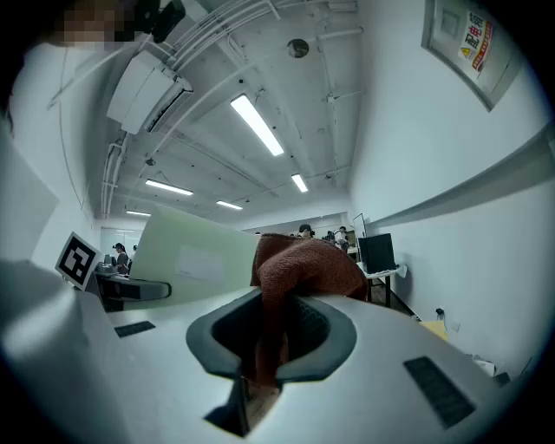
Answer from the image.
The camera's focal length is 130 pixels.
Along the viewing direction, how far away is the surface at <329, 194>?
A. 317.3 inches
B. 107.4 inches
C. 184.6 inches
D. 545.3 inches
C. 184.6 inches
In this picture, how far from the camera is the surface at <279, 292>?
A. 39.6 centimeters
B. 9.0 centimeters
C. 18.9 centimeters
B. 9.0 centimeters
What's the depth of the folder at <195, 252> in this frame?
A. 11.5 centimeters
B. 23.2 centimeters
B. 23.2 centimeters
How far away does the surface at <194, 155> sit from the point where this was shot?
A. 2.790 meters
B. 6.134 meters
A. 2.790 meters
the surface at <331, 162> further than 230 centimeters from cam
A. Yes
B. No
A. Yes
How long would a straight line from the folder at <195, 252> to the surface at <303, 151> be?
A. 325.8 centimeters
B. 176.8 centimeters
A. 325.8 centimeters
